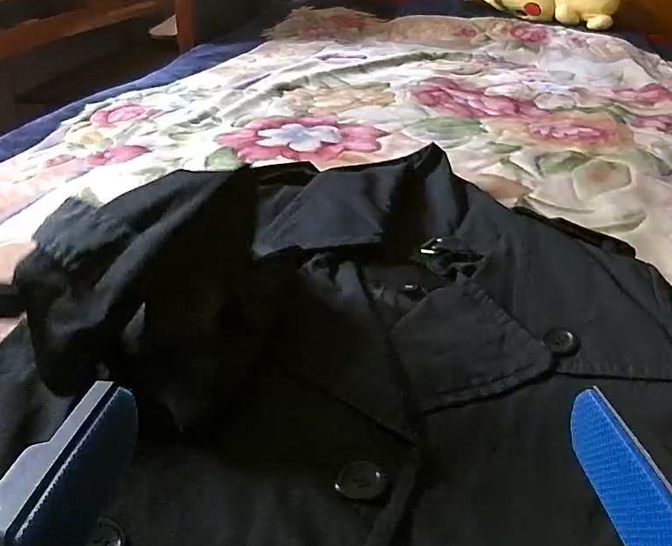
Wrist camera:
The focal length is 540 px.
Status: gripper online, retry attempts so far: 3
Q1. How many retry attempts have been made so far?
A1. 3 attempts

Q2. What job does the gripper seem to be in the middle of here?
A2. Handling or folding a garment

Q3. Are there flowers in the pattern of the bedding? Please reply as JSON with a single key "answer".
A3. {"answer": "yes"}

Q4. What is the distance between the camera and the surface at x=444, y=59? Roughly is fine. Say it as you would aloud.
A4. One hundred twelve centimetres.

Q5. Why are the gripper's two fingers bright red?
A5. The gripper's fingers are actually blue, not red.

